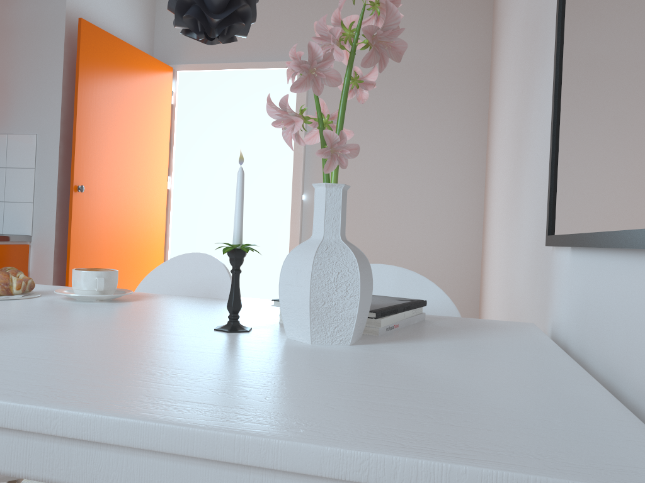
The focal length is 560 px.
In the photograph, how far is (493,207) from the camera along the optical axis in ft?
8.66

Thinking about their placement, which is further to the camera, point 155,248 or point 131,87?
point 155,248

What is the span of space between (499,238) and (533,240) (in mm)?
889

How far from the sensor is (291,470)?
16.8 inches

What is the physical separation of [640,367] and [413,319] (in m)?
0.48

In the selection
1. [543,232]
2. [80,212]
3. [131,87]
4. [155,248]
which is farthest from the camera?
[155,248]

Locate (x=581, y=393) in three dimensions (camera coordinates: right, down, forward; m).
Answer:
(0.30, 0.17, 0.61)

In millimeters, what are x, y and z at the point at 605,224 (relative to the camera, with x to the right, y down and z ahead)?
(395, -15, 738)

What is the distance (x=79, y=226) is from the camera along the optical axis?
299 centimetres

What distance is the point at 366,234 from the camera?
3.50 meters

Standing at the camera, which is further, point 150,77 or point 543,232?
point 150,77

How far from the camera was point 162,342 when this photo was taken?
30.7 inches

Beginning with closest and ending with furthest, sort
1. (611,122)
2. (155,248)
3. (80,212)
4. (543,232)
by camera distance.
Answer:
1. (611,122)
2. (543,232)
3. (80,212)
4. (155,248)

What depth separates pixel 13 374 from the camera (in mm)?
580

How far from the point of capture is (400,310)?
1001 mm

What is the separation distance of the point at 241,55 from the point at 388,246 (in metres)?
1.60

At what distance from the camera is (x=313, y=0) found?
360 cm

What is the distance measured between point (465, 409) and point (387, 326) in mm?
416

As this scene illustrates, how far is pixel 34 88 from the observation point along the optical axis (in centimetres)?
302

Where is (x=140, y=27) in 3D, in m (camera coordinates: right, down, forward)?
(-1.10, -1.38, 3.69)

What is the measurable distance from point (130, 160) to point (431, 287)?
2.55m

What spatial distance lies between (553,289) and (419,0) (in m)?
2.80
